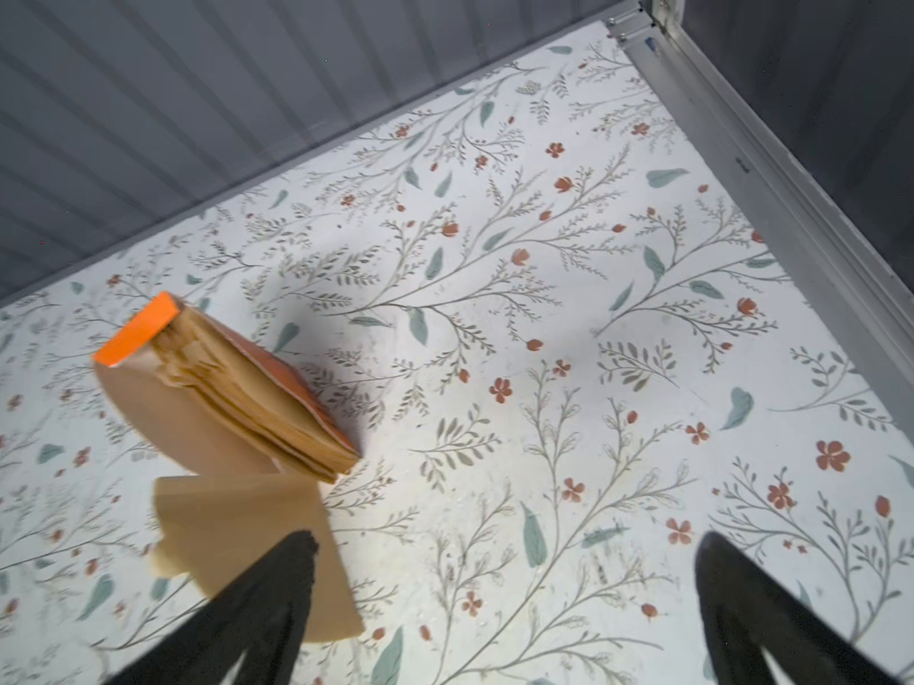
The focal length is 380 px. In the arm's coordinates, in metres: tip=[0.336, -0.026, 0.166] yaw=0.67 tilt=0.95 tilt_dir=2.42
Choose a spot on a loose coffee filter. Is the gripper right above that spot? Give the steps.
Loose coffee filter: at (225, 534)
Where the gripper would land: (564, 543)
Gap right in the image ≈ -0.175 m
Gap up in the image ≈ 0.006 m
Image right, in the arm's axes = (cos(yaw), sin(yaw)) = (cos(0.67), sin(0.67)) = (0.784, 0.621)
Image up, in the arm's axes = (-sin(yaw), cos(yaw)) = (-0.621, 0.784)
Move = gap right × image right + gap up × image up = -0.175 × (0.784, 0.621) + 0.006 × (-0.621, 0.784) = (-0.141, -0.104) m
Goal = tip + move = (0.336, -0.026) + (-0.141, -0.104) = (0.195, -0.130) m
Distance to move = √((-0.141)² + (-0.104)²) = 0.175 m
Lined up (within 0.02 m)? 0.175 ≥ 0.02, so no
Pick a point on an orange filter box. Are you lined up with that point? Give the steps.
Orange filter box: at (155, 322)
Where the gripper would land: (564, 543)
Gap right in the image ≈ -0.224 m
Gap up in the image ≈ 0.112 m
Image right, in the arm's axes = (cos(yaw), sin(yaw)) = (cos(0.67), sin(0.67)) = (0.784, 0.621)
Image up, in the arm's axes = (-sin(yaw), cos(yaw)) = (-0.621, 0.784)
Move = gap right × image right + gap up × image up = -0.224 × (0.784, 0.621) + 0.112 × (-0.621, 0.784) = (-0.245, -0.051) m
Goal = tip + move = (0.336, -0.026) + (-0.245, -0.051) = (0.091, -0.077) m
Distance to move = √((-0.245)² + (-0.051)²) = 0.250 m
Lined up (within 0.02 m)? 0.250 ≥ 0.02, so no
